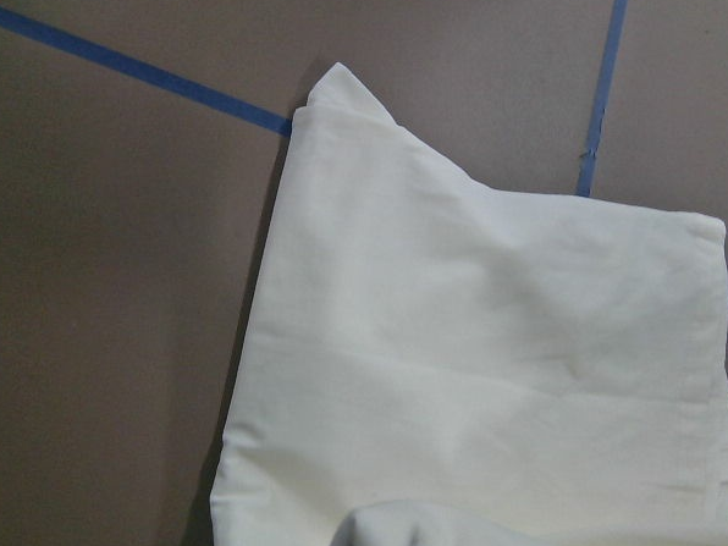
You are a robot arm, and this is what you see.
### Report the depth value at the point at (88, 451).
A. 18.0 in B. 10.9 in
B.

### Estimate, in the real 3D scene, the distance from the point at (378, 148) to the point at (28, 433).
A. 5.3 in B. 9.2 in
B.

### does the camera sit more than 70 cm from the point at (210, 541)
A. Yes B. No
B.

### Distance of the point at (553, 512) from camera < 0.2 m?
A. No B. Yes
A.

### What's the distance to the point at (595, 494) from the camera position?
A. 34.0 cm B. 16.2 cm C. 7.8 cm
A.

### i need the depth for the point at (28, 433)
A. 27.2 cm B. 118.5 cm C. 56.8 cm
A.

